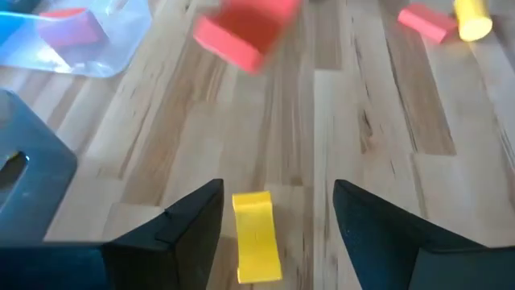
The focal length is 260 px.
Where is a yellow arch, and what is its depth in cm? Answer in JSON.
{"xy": [257, 236], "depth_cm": 20.5}
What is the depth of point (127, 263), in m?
0.038
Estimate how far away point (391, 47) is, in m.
0.318
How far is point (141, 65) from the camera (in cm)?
31.9
